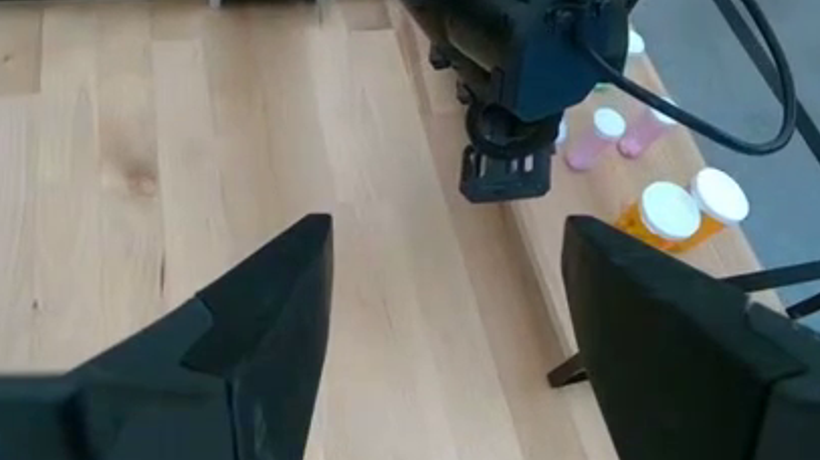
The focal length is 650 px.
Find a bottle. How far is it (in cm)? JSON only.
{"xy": [596, 142], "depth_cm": 52.9}
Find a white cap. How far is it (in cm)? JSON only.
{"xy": [718, 192], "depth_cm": 48.8}
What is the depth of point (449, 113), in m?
0.63
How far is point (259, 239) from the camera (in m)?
0.53
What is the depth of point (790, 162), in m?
1.83
